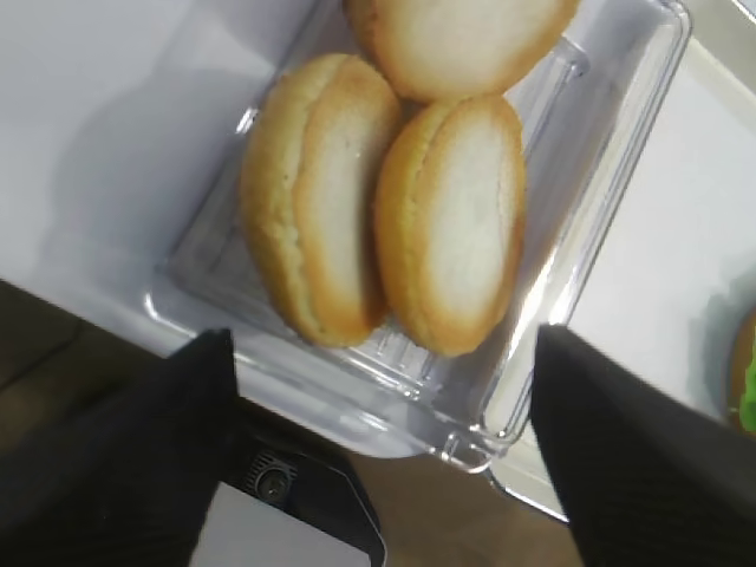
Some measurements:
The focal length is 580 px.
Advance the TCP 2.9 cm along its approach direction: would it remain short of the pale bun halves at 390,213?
Yes
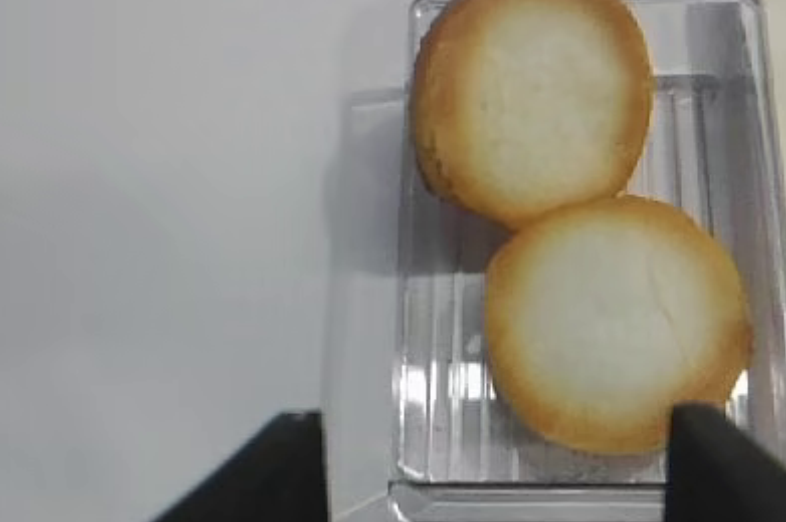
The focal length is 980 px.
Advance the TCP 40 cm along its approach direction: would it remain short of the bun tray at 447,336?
No
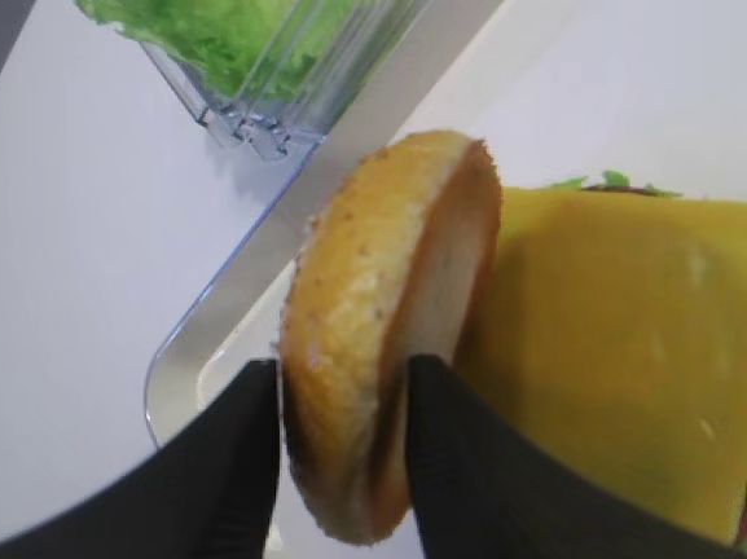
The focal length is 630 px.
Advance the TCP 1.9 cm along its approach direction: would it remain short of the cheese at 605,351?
Yes
